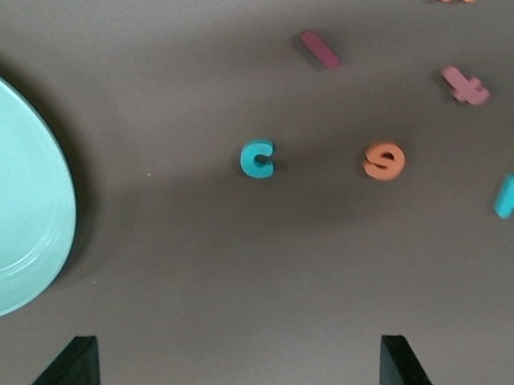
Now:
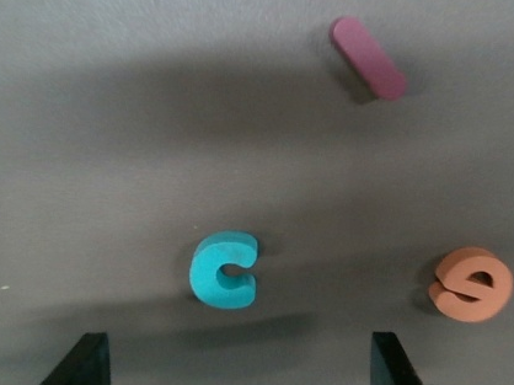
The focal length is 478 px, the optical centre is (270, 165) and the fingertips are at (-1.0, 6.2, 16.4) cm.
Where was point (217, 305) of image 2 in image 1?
[254, 176]
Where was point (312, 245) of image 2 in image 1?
[301, 144]
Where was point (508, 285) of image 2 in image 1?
[402, 159]
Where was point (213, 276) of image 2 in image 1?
[252, 161]
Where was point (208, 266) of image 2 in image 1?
[249, 155]
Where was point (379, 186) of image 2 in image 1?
[332, 112]
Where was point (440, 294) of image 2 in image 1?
[368, 166]
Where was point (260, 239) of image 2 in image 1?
[274, 142]
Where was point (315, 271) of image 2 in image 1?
[303, 157]
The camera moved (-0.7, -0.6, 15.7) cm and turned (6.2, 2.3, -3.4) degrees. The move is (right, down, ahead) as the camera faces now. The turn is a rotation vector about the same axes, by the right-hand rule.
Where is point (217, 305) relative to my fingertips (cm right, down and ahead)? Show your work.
Same point in image 1: (254, 176)
Lens distortion: small
Without the rotation = (254, 176) rotated by (-6.2, -2.3, 3.4) degrees = (232, 227)
Disparity in y = 227 - 305 = -78 px
Pixels from centre = 227 - 165 = 62 px
Depth = (focal length · move down - pixels from centre · move ahead) / disparity = (478 · (-0.6) - 62 · 15.7) / (-78) = (-286.8 - 973.4) / (-78) = -1260.2 / (-78) = 16.2 cm
Right of the camera = (x - centre x) · depth / focal length = (217 - 270) · 16.2 / 478 = -1.8 cm
Down from the camera = (y - centre y) · depth / focal length = (305 - 165) · 16.2 / 478 = 4.7 cm
Offset = (right, down, depth) - fingertips = (-1.8, 4.7, 16.2) - (-1.0, 6.2, 16.4) = (-0.8, -1.5, -0.2) cm
Between the fingers? maybe
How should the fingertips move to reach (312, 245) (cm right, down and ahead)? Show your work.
Same point in image 1: (301, 144)
Lens distortion: small
Without the rotation = (301, 144) rotated by (-6.2, -2.3, 3.4) degrees = (281, 197)
Disparity in y = 197 - 245 = -48 px
Pixels from centre = 197 - 165 = 32 px
Depth = (focal length · move down - pixels from centre · move ahead) / disparity = (478 · (-0.6) - 32 · 15.7) / (-48) = (-286.8 - 502.4) / (-48) = -789.2 / (-48) = 16.4 cm
Right of the camera = (x - centre x) · depth / focal length = (312 - 270) · 16.4 / 478 = 1.4 cm
Down from the camera = (y - centre y) · depth / focal length = (245 - 165) · 16.4 / 478 = 2.7 cm
Offset = (right, down, depth) - fingertips = (1.4, 2.7, 16.4) - (-1.0, 6.2, 16.4) = (2.4, -3.5, 0.0) cm
Between the fingers? no
